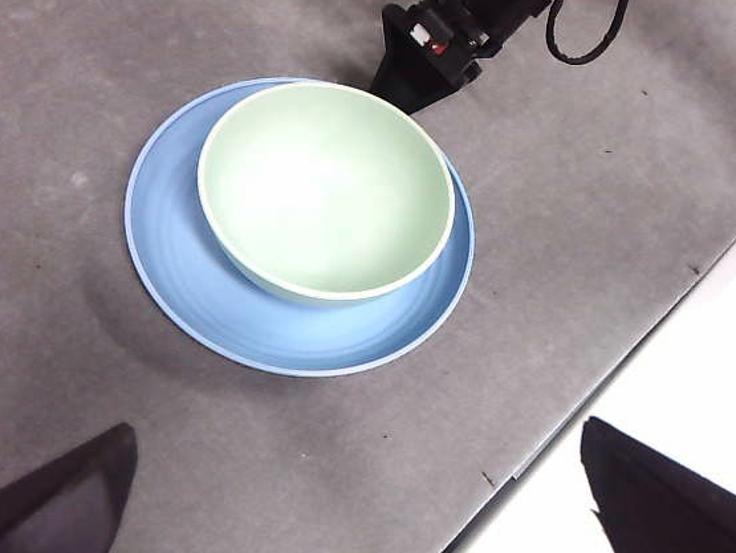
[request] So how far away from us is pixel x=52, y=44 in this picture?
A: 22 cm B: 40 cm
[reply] B
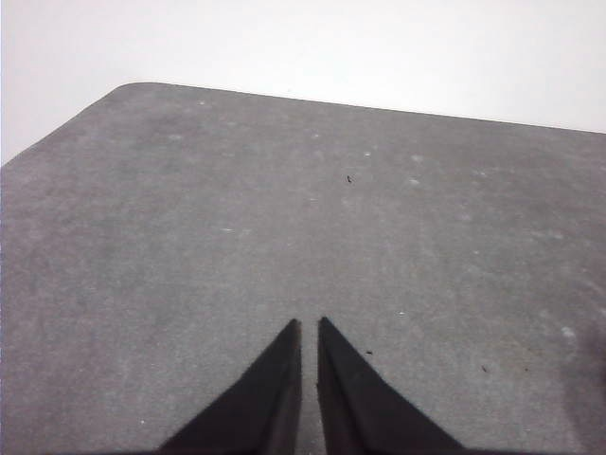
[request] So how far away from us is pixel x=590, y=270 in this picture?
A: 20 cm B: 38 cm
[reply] B
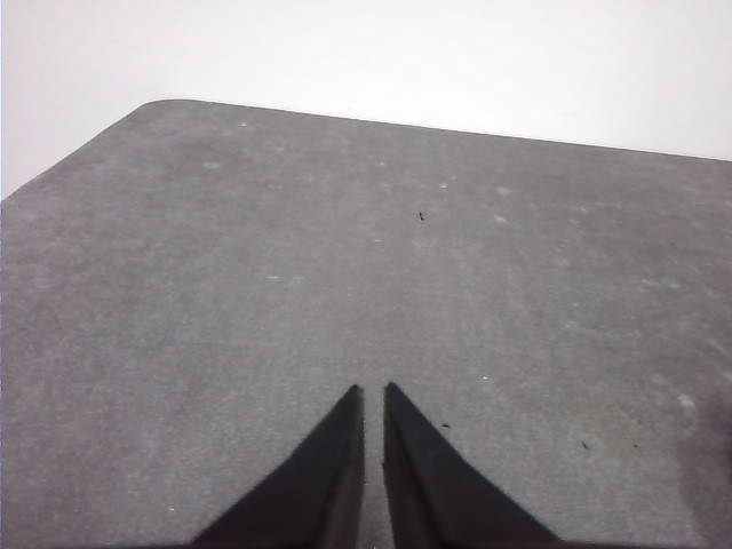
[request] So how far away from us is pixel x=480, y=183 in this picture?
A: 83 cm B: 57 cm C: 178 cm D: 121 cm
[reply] B
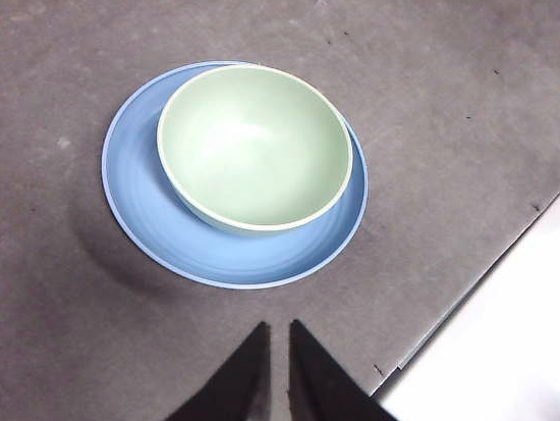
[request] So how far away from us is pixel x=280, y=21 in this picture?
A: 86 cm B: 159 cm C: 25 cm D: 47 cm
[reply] D
